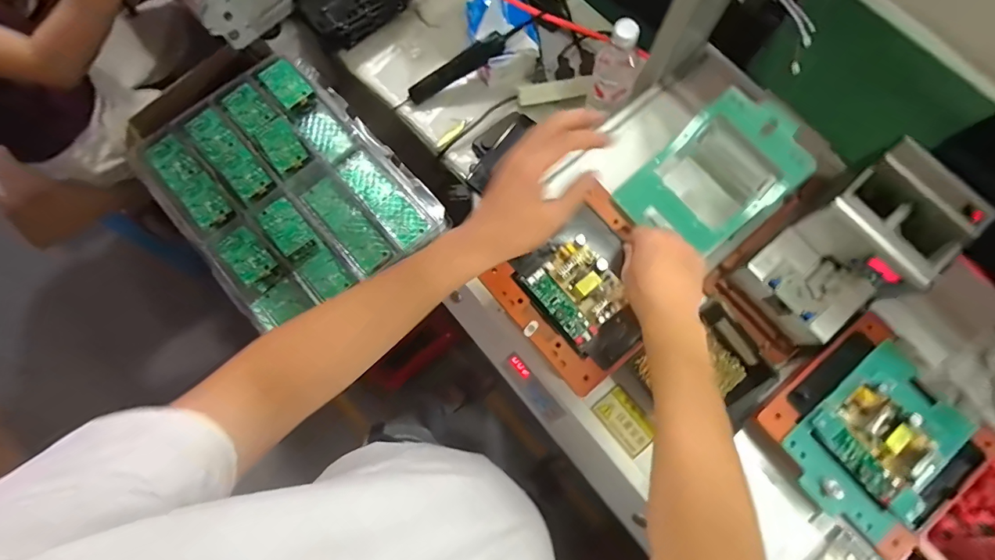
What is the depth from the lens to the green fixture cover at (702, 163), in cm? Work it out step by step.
Opposite edges: (640, 224), (769, 105)
True size parallel to the image plane ≈ 21.0 cm
Apparent size = √((769 - 640)² + (224 - 105)²) = 176 px
Focal length ≈ 440 px
Distance from the camera = focal length · true size / apparent size = 440 · 21.0 / 176 = 52.5 cm
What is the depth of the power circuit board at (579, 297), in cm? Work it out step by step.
Opposite edges: (550, 245), (615, 314)
True size parallel to the image plane ≈ 11.3 cm
Apparent size = √((615 - 550)² + (314 - 245)²) = 95 px
Distance from the camera = focal length · true size / apparent size = 440 · 11.3 / 95 = 52.3 cm
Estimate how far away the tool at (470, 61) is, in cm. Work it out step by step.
Opposite edges: (408, 99), (533, 19)
True size parallel to the image plane ≈ 27.7 cm
Apparent size = √((533 - 408)² + (99 - 19)²) = 148 px
Distance from the camera = focal length · true size / apparent size = 440 · 27.7 / 148 = 82.4 cm
